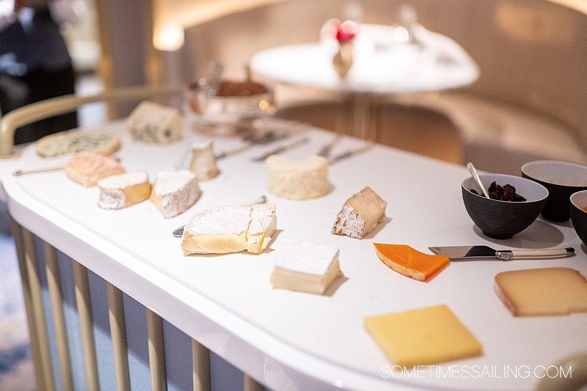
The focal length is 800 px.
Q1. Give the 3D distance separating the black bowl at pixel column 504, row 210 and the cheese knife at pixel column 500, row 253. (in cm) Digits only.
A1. 6.4

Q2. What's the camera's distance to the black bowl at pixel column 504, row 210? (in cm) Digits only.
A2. 117.9

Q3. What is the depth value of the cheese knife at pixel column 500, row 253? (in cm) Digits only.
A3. 116.5

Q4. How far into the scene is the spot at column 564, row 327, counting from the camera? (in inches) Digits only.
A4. 40.4

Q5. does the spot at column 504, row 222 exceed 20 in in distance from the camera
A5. yes

